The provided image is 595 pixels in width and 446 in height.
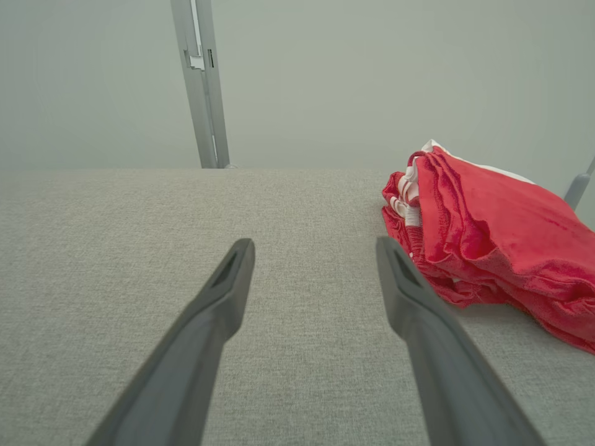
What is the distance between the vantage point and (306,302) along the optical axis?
23.8 centimetres

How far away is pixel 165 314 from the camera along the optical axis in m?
0.227

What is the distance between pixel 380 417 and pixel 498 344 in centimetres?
10.4

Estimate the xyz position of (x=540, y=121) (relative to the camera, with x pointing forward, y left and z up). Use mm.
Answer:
(716, -590, 246)

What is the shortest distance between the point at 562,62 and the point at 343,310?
0.809m

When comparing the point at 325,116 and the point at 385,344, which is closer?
the point at 385,344

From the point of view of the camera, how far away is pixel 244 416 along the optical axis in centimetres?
17.5

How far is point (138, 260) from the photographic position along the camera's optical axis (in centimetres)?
27.3

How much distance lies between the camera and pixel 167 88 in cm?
69.2

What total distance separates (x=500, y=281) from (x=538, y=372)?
6.3 centimetres

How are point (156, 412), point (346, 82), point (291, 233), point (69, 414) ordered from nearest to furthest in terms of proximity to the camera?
point (156, 412)
point (69, 414)
point (291, 233)
point (346, 82)

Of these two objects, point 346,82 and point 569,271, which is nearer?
point 569,271

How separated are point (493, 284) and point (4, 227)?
461 millimetres

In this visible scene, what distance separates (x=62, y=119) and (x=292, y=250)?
0.765 metres

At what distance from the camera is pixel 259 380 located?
191 mm

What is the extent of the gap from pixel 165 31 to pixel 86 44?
6.93 inches

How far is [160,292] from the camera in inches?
9.57

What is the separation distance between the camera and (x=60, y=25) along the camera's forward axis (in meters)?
0.621

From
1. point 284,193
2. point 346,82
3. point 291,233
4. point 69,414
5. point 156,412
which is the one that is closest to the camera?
point 156,412

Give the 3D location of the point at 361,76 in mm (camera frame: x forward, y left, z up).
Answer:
(681, -143, 329)

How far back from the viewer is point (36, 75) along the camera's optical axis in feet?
2.220

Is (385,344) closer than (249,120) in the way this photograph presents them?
Yes

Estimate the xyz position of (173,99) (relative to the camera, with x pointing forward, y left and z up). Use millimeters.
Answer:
(704, 283, 284)
